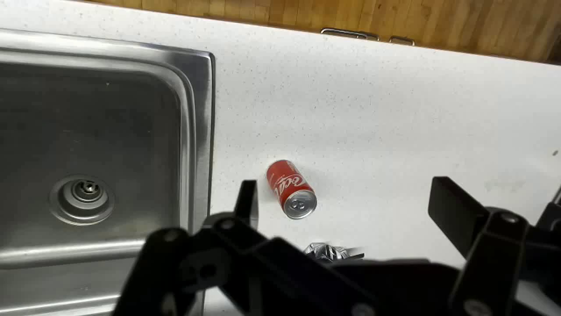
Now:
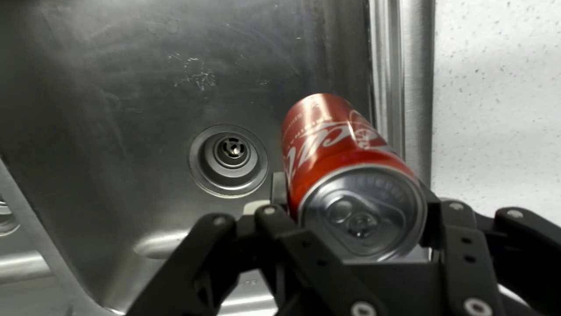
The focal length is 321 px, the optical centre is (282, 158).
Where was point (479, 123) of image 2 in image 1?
[233, 203]
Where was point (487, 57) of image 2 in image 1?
[236, 173]
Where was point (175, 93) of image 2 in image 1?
[46, 149]
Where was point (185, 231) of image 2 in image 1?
[34, 247]
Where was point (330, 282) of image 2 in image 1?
on the gripper
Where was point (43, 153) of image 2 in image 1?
out of view
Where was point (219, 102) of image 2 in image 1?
[82, 159]
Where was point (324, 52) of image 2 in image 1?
[163, 140]
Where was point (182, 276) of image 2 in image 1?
on the gripper
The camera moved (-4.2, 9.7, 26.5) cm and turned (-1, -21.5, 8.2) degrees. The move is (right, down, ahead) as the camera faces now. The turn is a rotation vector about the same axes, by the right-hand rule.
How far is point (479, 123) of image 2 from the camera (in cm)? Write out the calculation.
Same point in image 1: (233, 203)
Lens distortion: small
Corrected for the turn = (233, 203) rotated by (1, 21.5, -8.2) degrees = (361, 196)
Parallax in x = 361 - 479 = -118 px
Pixels from centre = 361 - 282 = 79 px
Depth = (focal length · move right - pixels from centre · move ahead) / parallax = (321 · (-4.2) - 79 · 26.5) / (-118) = (-1348.2 - 2093.5) / (-118) = -3441.7 / (-118) = 29.2 cm
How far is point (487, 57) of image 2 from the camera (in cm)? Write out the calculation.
Same point in image 1: (236, 173)
Lens distortion: small
Corrected for the turn = (236, 173) rotated by (1, 21.5, -8.2) degrees = (360, 165)
Parallax in x = 360 - 487 = -127 px
Pixels from centre = 360 - 282 = 78 px
Depth = (focal length · move right - pixels from centre · move ahead) / parallax = (321 · (-4.2) - 78 · 26.5) / (-127) = (-1348.2 - 2067) / (-127) = -3415.2 / (-127) = 26.9 cm
